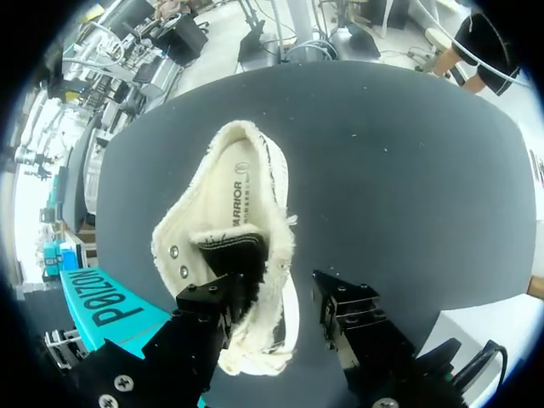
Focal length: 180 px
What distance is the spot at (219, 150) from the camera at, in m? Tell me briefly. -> From the viewpoint of this photo, the spot at (219, 150) is 0.161 m away.
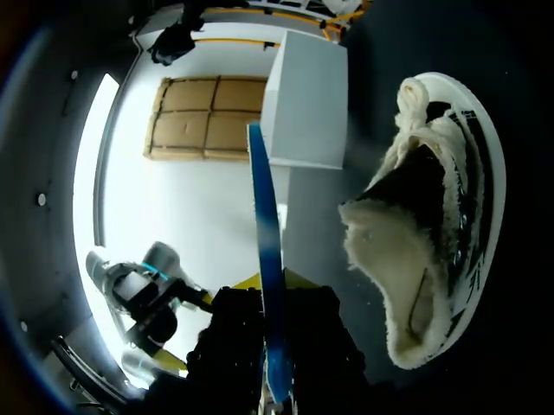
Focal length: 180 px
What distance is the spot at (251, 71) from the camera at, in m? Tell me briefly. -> From the viewpoint of this photo, the spot at (251, 71) is 1.412 m away.
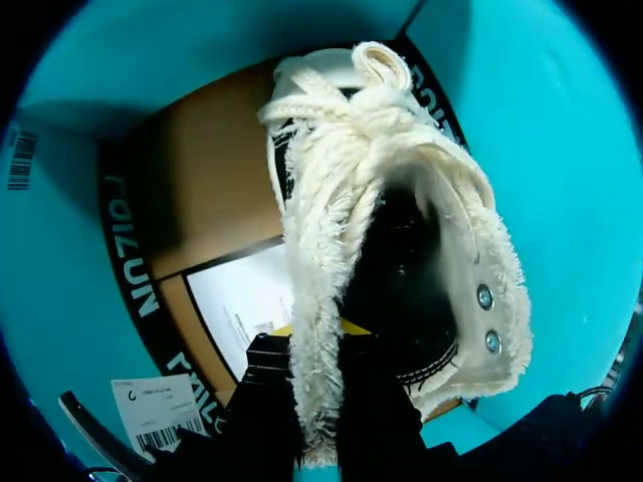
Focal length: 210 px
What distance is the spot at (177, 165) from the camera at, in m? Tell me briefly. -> From the viewpoint of this photo, the spot at (177, 165) is 0.128 m away.
